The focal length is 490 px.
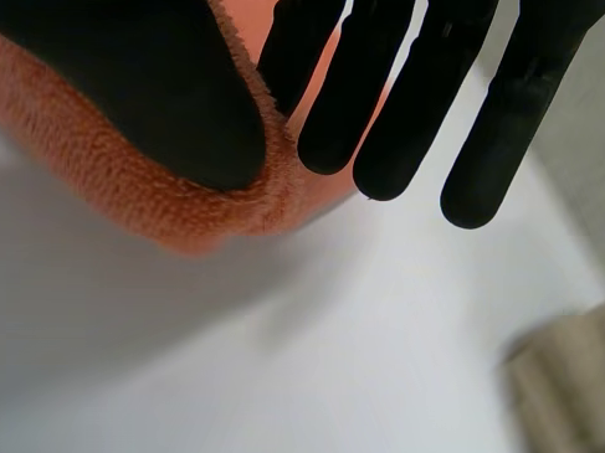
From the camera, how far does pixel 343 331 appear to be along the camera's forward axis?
0.217m

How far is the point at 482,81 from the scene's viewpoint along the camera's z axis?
1.962 feet

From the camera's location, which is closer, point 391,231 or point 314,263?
point 314,263

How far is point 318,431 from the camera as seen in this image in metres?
0.185

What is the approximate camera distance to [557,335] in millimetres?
272

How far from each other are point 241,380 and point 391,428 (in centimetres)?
7.7

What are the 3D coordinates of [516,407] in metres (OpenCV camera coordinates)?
(0.122, 0.104, 0.277)

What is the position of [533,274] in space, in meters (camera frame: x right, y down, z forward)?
(0.194, 0.041, 0.403)

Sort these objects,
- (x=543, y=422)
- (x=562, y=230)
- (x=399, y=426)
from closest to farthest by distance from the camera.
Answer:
(x=399, y=426)
(x=543, y=422)
(x=562, y=230)

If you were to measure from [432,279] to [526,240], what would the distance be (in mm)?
194

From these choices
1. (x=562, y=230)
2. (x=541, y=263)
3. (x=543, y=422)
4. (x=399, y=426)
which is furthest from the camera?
(x=562, y=230)

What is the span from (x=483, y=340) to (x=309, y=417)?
15.3 cm

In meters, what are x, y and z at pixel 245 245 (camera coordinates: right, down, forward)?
(-0.023, 0.007, 0.199)

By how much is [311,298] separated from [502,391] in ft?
0.479

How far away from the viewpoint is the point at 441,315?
27.6 centimetres

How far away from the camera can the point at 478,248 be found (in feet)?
1.142

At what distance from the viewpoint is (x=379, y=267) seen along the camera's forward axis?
25.3cm

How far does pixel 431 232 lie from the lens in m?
0.306

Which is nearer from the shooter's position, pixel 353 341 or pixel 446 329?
pixel 353 341

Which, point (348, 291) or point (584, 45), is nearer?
point (348, 291)

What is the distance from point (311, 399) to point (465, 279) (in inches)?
6.42

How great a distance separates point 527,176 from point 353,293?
404 millimetres

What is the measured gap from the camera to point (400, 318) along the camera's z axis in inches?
9.77
